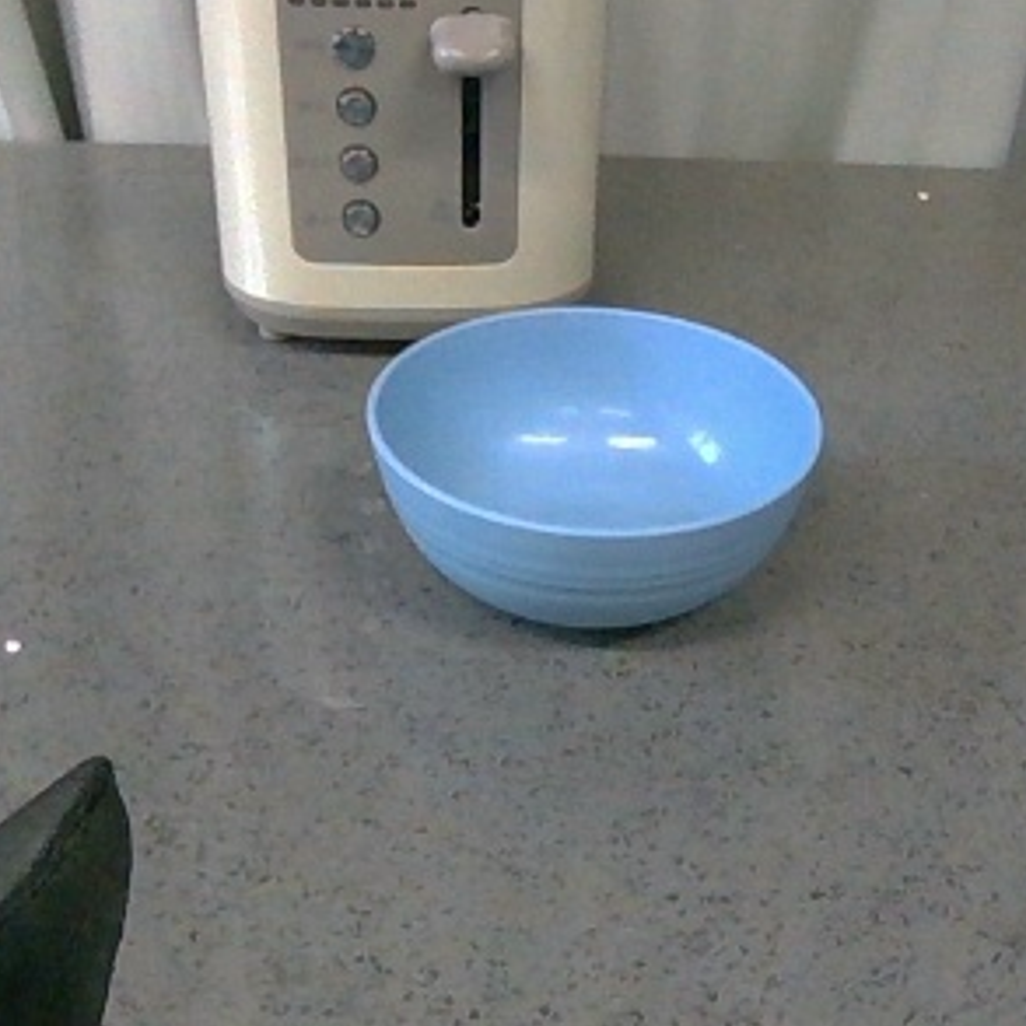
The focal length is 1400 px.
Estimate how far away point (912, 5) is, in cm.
73.4
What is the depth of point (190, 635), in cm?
40.8
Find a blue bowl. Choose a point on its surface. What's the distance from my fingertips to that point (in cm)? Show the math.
Where the fingertips would meet: at (689, 812), depth ≈ 10.2 cm
Blue bowl: at (600, 463), depth ≈ 47.8 cm
Forward = object depth - fingertip depth = 47.8 - 10.2 = 37.6 cm
Right of the fingertips ≈ 0.3 cm
Down from the fingertips ≈ -4.0 cm
Straight-line distance = √(forward² + right² + down²) = √(37.6² + 0.3² + (-4.0)²) = 37.8 cm
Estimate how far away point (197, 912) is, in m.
0.322
